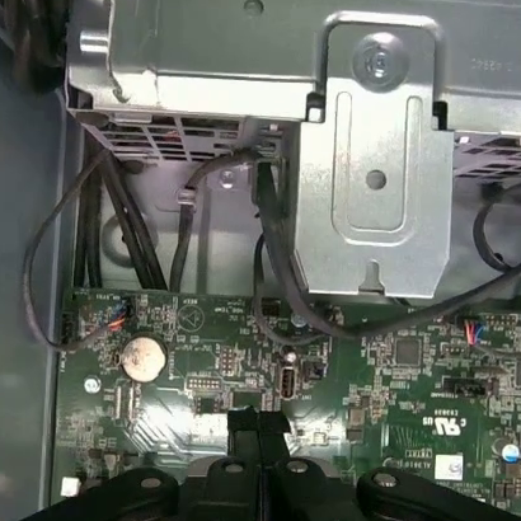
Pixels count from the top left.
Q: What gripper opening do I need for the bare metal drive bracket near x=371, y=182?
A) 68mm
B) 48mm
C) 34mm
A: B
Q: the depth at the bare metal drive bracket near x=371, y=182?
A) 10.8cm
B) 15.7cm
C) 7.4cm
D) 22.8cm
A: B
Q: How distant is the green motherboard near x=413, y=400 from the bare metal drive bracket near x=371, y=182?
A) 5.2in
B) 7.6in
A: A
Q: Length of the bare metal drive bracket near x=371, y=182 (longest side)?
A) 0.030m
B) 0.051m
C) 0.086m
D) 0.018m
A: C
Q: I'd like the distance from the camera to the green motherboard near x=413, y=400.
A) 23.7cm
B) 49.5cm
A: A
